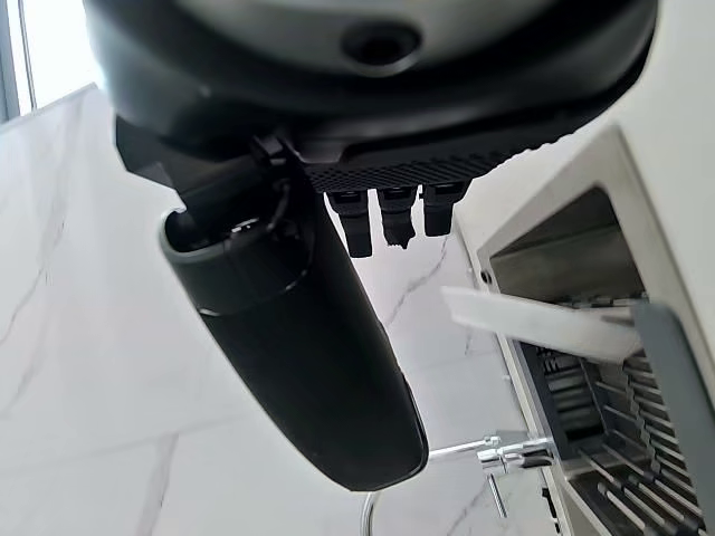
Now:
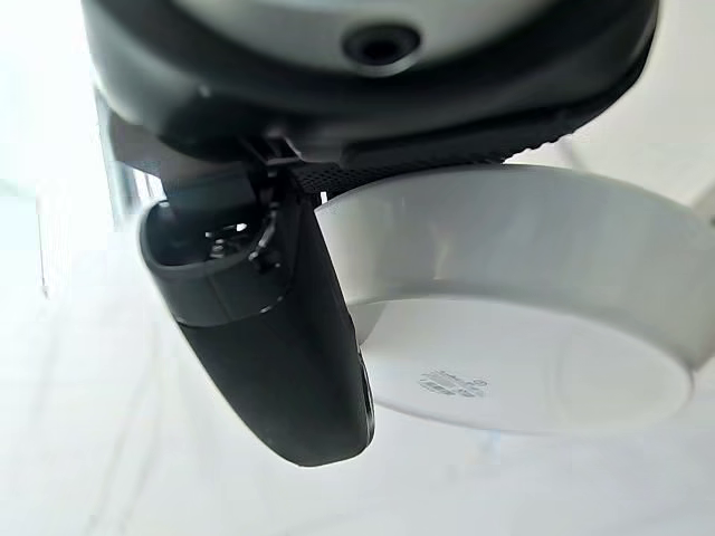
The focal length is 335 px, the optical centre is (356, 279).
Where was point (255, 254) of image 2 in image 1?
moved
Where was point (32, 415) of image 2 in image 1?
out of view
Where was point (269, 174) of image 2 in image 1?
on the gripper
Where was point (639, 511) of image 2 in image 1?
[429, 422]
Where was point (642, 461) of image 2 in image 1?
[437, 391]
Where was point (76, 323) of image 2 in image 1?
out of view
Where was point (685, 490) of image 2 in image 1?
[457, 410]
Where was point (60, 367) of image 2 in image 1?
out of view
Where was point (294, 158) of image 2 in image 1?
on the gripper
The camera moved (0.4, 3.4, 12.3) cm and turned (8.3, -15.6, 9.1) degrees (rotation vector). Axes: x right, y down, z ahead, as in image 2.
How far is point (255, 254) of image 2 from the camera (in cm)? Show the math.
Same point in image 1: it moved, so can't triangulate
Depth ≈ 5.4 cm
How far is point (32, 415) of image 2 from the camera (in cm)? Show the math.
Same point in image 1: out of view, so can't triangulate
Depth ≈ 75.0 cm
